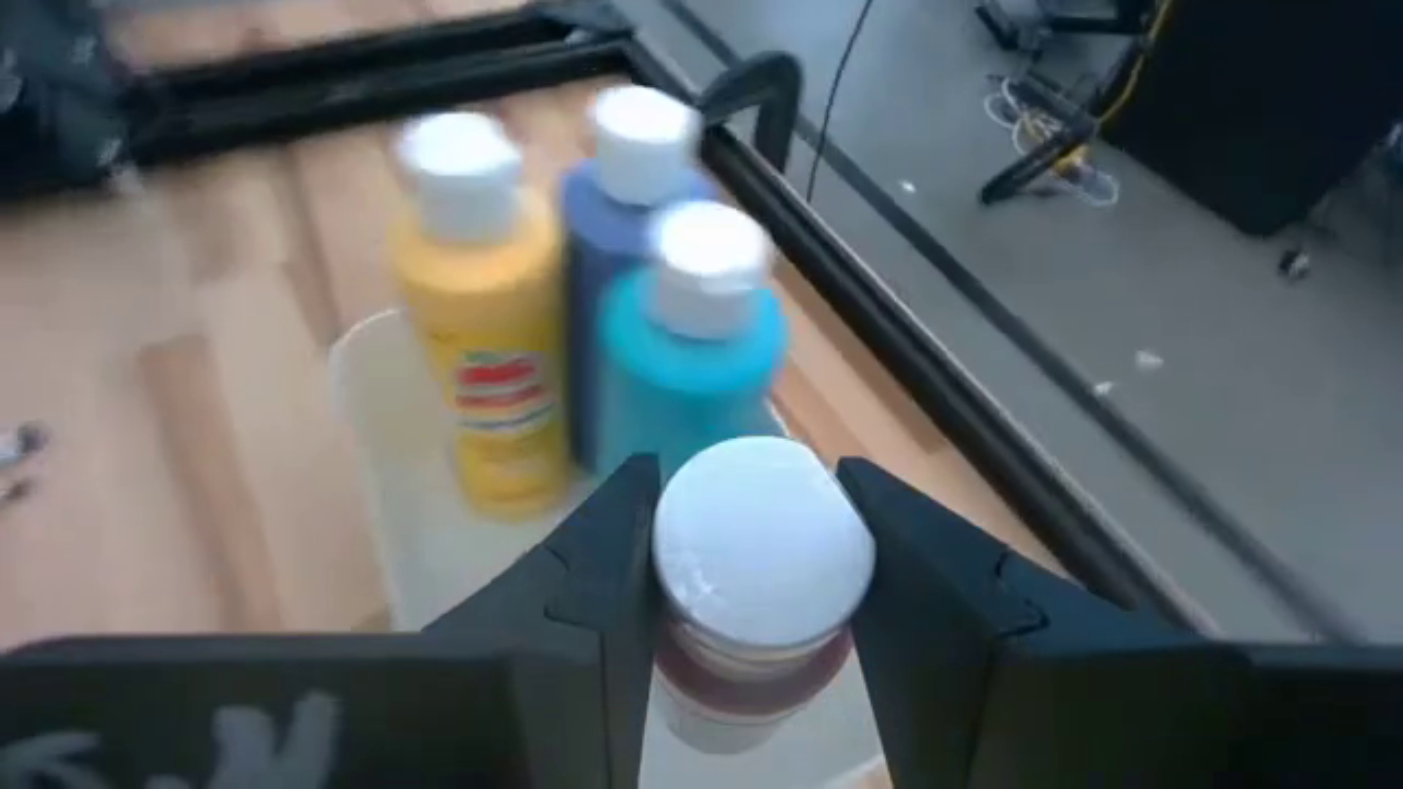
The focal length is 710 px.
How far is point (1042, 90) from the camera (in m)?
2.219
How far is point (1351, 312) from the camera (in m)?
1.818
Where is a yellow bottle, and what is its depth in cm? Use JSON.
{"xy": [474, 242], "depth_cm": 19.4}
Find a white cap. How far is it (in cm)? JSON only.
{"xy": [645, 121], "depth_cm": 20.0}
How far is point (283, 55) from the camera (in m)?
0.442
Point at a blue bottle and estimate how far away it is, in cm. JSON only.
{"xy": [693, 336], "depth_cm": 17.9}
